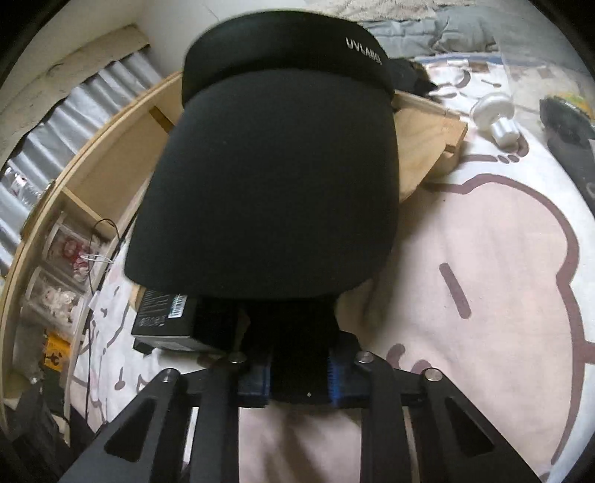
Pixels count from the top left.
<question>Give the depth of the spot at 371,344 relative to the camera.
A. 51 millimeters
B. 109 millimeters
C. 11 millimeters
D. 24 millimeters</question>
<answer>B</answer>
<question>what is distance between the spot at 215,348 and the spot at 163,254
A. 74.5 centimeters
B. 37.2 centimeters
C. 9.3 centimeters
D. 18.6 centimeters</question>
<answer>C</answer>
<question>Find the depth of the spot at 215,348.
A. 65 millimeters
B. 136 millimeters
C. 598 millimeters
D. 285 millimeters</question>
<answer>B</answer>
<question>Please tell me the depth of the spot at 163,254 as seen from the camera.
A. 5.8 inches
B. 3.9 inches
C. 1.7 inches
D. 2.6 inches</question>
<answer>D</answer>
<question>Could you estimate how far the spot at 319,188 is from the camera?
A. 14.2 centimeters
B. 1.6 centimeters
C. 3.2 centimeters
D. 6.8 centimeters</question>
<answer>D</answer>
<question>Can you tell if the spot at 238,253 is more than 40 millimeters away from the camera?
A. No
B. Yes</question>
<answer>B</answer>
